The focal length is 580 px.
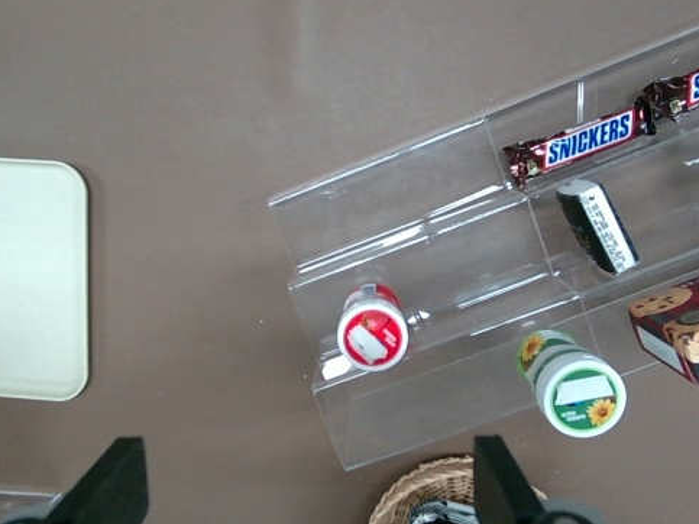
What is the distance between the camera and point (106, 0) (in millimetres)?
555

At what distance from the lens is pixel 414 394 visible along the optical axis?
0.544 m

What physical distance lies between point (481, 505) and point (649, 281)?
17.86 inches

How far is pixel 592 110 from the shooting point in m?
0.544

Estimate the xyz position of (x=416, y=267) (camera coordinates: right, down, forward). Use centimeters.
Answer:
(6.7, 0.5, 57.6)

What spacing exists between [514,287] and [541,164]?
0.138 meters

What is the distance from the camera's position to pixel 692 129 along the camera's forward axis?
496mm

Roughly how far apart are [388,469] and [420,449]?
42 millimetres

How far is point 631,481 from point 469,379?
229mm

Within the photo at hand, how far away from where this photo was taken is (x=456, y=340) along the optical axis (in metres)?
0.581

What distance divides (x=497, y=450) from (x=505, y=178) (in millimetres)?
457

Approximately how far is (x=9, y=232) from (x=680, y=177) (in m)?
0.677

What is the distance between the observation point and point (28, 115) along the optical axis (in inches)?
22.90

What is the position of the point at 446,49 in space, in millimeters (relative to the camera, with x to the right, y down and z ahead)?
(93, -203, 544)

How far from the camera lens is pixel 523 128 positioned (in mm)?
548

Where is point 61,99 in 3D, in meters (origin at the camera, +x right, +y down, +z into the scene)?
(-0.289, -0.164, 0.575)

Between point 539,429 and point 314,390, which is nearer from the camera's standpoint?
point 314,390

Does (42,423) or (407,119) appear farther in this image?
(42,423)

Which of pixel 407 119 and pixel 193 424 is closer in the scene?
pixel 407 119

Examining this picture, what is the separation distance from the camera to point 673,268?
0.527m

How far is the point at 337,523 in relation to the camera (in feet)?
2.076
